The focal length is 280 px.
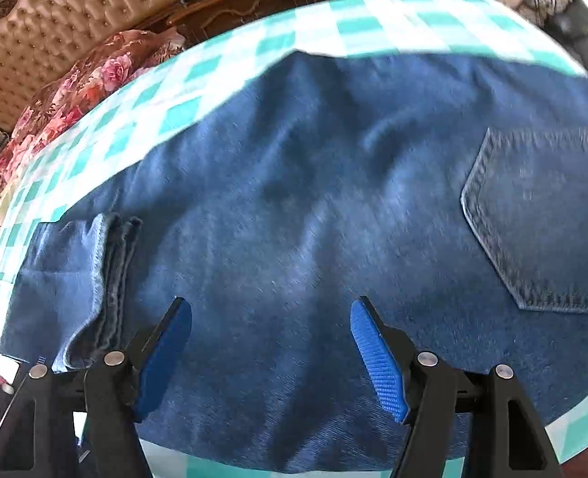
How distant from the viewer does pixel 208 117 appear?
22.3 centimetres

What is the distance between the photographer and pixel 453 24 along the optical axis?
0.237 m

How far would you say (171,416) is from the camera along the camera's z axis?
139mm

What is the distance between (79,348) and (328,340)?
0.591 ft

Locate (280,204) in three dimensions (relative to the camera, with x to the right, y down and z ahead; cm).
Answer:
(-0.8, -2.1, 17.4)

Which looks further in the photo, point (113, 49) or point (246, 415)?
point (113, 49)

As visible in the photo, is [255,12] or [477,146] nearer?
[477,146]

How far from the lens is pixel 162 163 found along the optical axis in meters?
0.228

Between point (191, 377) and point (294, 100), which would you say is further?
point (294, 100)

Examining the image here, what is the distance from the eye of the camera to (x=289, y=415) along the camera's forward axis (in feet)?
0.410

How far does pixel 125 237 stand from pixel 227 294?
0.114 metres

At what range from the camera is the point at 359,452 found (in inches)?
4.15

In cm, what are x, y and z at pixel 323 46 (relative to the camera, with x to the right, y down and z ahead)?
(3.8, -22.5, 27.5)

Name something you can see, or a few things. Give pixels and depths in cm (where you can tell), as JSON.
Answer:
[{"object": "dark wooden cabinet", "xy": [242, 2], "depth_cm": 72.7}, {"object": "tufted headboard", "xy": [78, 15]}, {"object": "floral bedspread", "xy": [86, 79], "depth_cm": 72.5}, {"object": "back pocket", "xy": [545, 221]}, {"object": "checked cloth", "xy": [223, 61], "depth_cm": 33.0}, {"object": "leg hems", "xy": [105, 275], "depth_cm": 18.7}]

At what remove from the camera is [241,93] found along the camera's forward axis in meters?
0.211

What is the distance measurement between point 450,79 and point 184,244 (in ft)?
0.752

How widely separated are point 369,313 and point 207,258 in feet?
0.369

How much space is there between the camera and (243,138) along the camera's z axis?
0.663 feet
